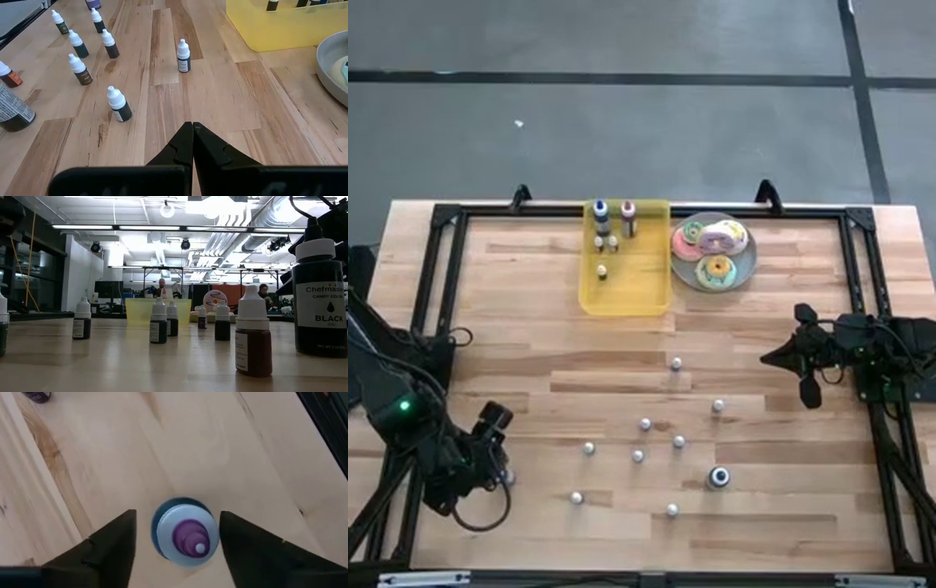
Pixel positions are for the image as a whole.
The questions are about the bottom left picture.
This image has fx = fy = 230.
Q: The black frame rail near (329, 417) is how far from the surface at (44, 494) in meters? Just the number.
A: 0.259
Q: Between the purple cap near (186, 532) and the black frame rail near (329, 417), which is at greater depth?
A: black frame rail
Q: Can you tell if the surface at (254, 499) is more than 0.4m away from the camera?
A: no
Q: The surface at (259, 573) and the surface at (24, 469): how much farther off is the second one in meters? Just the number.
A: 0.111
Q: How far is the surface at (35, 505) from me, looking through this camera in meters? Just the number.
A: 0.186
Q: Estimate how far from the lens the surface at (231, 397) is. Answer in meters. Just the number.
A: 0.203
Q: Need depth of the surface at (35, 468) from the camera. Answer in meters. Just the number.
A: 0.187
